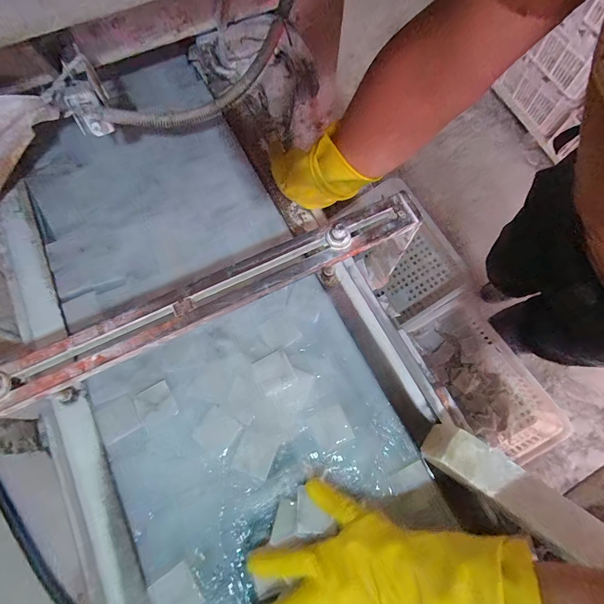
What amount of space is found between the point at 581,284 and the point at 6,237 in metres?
0.93

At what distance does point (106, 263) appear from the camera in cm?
51.1

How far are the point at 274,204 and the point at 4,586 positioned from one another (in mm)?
1361

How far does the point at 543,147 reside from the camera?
1.33 metres

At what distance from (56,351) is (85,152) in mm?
417

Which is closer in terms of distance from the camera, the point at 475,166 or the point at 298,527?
the point at 298,527

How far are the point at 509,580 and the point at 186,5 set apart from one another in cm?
84.1

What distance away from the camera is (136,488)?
1.356 ft

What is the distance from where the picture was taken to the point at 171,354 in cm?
46.4

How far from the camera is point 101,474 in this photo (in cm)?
41.7

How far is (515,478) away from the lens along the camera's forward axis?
37.4cm

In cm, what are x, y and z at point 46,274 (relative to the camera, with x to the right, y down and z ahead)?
(-39.5, -4.3, 50.2)

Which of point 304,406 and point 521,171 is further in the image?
point 521,171

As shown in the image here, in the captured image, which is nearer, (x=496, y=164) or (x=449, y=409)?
(x=449, y=409)

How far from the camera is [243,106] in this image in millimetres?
606

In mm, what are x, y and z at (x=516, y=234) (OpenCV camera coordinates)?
(407, -129, 618)

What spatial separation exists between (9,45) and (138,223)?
0.799ft

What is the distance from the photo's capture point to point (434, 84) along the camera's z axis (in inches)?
11.63

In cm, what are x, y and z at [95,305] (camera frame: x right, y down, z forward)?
(-31.1, 0.5, 48.9)

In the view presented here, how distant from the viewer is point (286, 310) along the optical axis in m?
0.50

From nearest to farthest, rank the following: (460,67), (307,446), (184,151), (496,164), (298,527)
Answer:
(460,67), (298,527), (307,446), (184,151), (496,164)

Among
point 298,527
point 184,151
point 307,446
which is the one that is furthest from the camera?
point 184,151

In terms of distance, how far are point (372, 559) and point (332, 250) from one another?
34.1cm
